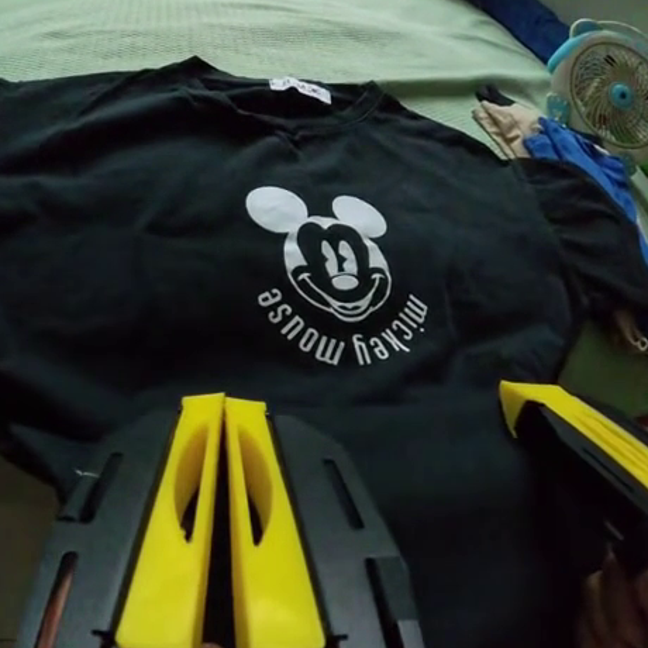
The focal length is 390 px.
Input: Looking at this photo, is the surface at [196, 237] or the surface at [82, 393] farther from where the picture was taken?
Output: The surface at [196, 237].
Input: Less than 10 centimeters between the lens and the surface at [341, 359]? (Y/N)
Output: N.
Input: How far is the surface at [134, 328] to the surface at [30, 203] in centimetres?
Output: 13.2 centimeters.
